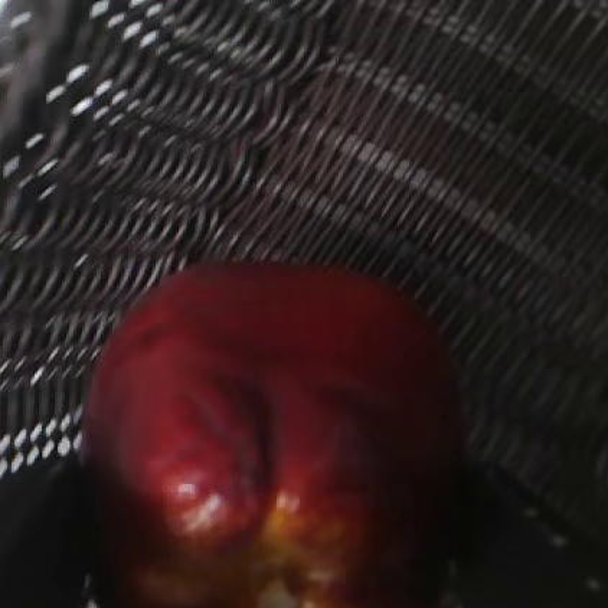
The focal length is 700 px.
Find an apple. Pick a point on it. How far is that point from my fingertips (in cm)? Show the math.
Where the fingertips would meet: at (270, 516), depth ≈ 12.0 cm
Apple: at (245, 548), depth ≈ 9.6 cm
Forward = object depth - fingertip depth = 9.6 - 12.0 = -2.4 cm
Right of the fingertips ≈ -0.4 cm
Down from the fingertips ≈ -0.2 cm
Distance = √(forward² + right² + down²) = √((-2.4)² + (-0.4)² + (-0.2)²) = 2.4 cm
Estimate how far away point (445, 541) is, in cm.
10.9
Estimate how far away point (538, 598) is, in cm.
8.7
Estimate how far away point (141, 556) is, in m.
0.100
